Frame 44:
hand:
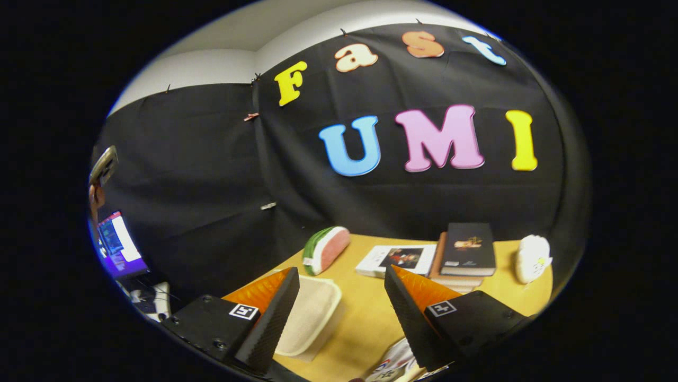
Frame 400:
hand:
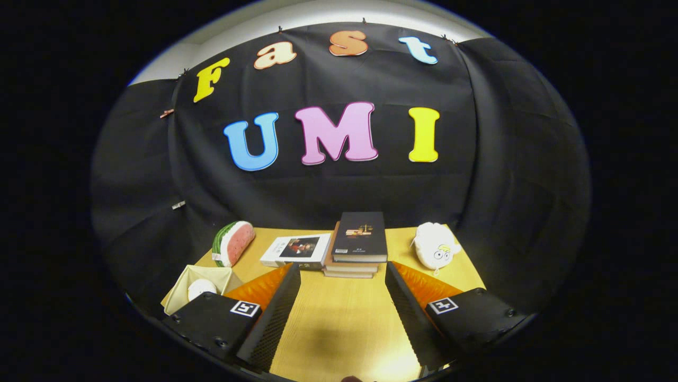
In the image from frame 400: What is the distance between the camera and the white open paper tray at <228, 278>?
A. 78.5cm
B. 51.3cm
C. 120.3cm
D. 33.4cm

D.

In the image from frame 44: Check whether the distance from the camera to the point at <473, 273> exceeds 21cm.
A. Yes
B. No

A.

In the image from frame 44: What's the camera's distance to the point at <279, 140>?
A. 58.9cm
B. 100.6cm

B.

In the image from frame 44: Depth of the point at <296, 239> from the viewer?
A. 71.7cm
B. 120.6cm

B.

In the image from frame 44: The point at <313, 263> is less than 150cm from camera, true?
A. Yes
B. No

A.

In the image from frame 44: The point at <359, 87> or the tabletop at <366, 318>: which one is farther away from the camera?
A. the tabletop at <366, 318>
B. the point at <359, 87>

B.

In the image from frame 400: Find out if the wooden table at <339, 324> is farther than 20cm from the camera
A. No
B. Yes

B.

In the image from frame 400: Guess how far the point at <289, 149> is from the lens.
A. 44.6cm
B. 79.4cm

B.

